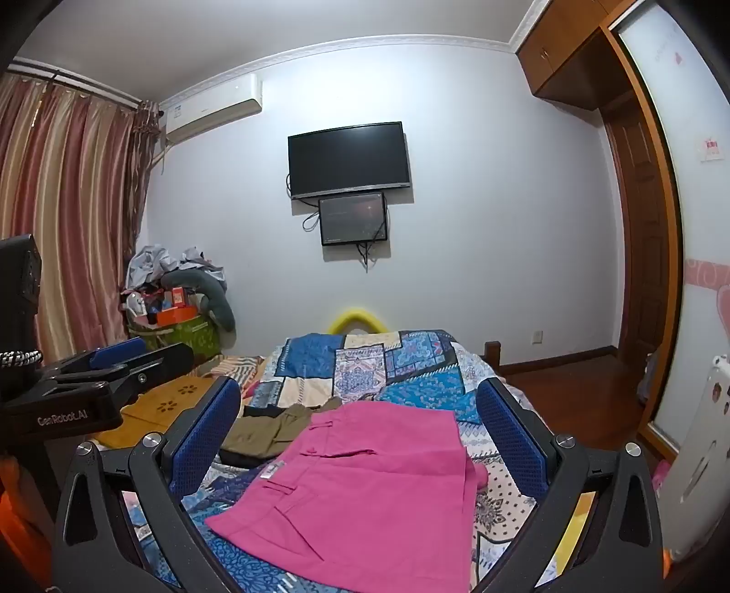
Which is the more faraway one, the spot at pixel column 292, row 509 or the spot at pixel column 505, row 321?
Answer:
the spot at pixel column 505, row 321
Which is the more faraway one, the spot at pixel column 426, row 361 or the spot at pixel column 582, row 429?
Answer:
the spot at pixel column 582, row 429
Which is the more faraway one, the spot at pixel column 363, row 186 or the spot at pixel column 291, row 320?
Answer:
the spot at pixel column 291, row 320
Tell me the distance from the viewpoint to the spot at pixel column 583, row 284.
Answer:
1.59 meters
